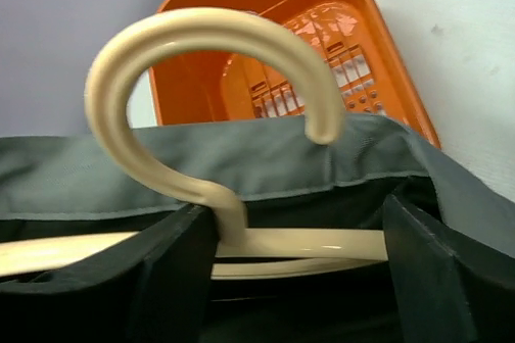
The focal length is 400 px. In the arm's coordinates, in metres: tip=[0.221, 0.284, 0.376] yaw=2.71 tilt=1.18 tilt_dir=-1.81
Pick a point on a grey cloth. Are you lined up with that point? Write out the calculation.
Grey cloth: pixel (40, 179)
Going straight down, the gripper lands at: (313, 202)
Error right in the image ≈ -0.122 m
Error up in the image ≈ 0.012 m
Image right, in the arm's axes = (cos(yaw), sin(yaw)) = (cos(2.71), sin(2.71)) = (-0.908, 0.418)
Image up, in the arm's axes = (-sin(yaw), cos(yaw)) = (-0.418, -0.908)
Move = error right × image right + error up × image up = -0.122 × (-0.908, 0.418) + 0.012 × (-0.418, -0.908) = (0.106, -0.062) m
Goal = tip + move = (0.221, 0.284) + (0.106, -0.062) = (0.327, 0.222) m
Distance to move = √(0.106² + (-0.062)²) = 0.123 m
Lined up (within 0.02 m)? 0.123 ≥ 0.02, so no
